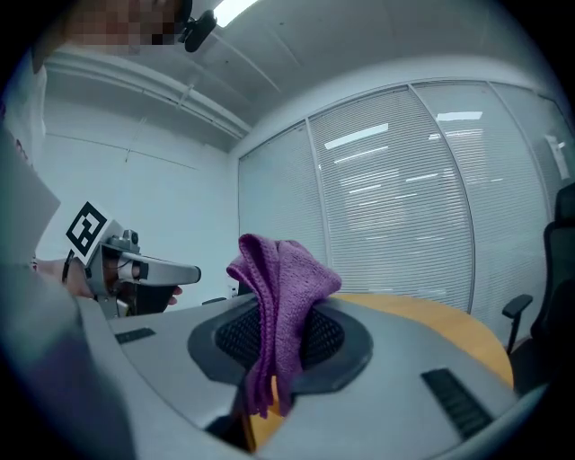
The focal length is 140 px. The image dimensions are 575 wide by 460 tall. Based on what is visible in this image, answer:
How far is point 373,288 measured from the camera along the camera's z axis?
84.9cm

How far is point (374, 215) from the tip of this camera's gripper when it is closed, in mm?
1029

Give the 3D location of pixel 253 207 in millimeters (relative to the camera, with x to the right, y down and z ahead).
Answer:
(-396, -243, 1609)

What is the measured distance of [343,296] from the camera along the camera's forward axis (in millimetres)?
795

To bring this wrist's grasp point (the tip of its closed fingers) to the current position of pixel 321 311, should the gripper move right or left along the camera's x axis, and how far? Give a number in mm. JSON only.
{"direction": "right", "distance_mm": 27}

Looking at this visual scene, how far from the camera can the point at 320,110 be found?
45.06 inches

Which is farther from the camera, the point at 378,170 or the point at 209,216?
the point at 209,216

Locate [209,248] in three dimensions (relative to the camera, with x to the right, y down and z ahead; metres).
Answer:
(-0.998, 0.277, 1.621)

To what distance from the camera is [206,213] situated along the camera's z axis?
1.647 metres

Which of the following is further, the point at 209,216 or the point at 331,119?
the point at 209,216

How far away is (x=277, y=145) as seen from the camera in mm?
1475

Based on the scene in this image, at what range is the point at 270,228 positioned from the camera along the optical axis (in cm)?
144.8

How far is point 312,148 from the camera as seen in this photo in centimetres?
120.4

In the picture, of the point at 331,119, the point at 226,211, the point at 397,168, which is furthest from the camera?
the point at 226,211

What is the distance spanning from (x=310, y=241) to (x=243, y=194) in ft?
3.604

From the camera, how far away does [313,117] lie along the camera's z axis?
4.001 feet

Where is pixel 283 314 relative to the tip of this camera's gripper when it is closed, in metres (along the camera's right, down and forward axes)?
(0.005, -0.002, -0.035)

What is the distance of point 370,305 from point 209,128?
2958 mm

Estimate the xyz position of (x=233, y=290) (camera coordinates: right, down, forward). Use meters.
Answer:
(-0.650, 0.775, 1.507)

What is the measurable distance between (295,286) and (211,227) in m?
1.897

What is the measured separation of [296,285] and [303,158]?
1.409m

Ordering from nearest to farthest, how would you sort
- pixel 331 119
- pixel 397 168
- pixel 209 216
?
pixel 397 168 → pixel 331 119 → pixel 209 216

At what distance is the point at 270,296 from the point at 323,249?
1.097 metres

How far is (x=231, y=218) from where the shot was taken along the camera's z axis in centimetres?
180.7

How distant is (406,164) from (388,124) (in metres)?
0.406

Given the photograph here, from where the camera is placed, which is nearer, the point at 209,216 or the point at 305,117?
the point at 305,117

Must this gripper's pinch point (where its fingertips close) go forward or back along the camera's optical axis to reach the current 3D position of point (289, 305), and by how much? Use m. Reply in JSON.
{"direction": "back", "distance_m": 0.034}
